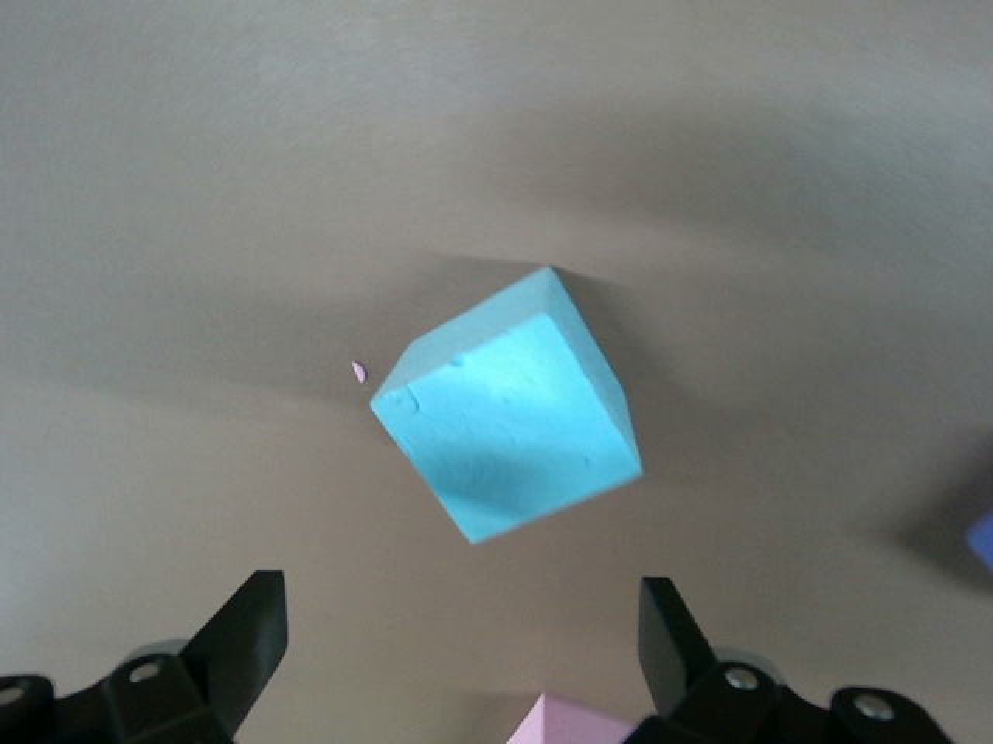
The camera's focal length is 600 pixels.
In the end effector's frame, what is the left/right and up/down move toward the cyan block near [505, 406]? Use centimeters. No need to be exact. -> right 1 centimeter, then up 5 centimeters
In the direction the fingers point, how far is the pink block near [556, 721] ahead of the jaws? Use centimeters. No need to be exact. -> 12 centimeters
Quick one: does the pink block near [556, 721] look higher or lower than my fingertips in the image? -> lower
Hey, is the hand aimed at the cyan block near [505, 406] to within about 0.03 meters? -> nope
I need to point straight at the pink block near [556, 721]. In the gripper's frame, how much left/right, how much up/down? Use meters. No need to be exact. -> right 0.04 meters and down 0.12 meters
